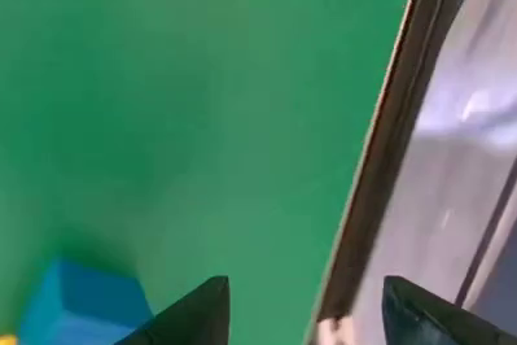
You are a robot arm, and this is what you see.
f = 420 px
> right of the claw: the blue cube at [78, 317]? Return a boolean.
false
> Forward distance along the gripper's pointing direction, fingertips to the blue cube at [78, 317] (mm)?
approximately 5 mm
